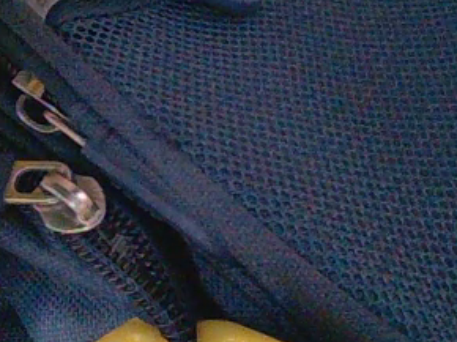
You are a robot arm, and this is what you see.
Report the point-to-point distance between the metal zip slider at (33, 89) and the silver zip slider at (68, 199). (Unit: centimeters) Tell me briefly. Answer: About 2.0cm, straight-line.
Of the two, the silver zip slider at (68, 199) and the navy bag, which one is farther back? Tell me briefly. Answer: The farther one is the navy bag.
Need the silver zip slider at (68, 199)'s length. (Unit: centimeters) Tell me briefly. Answer: Roughly 1.6cm.
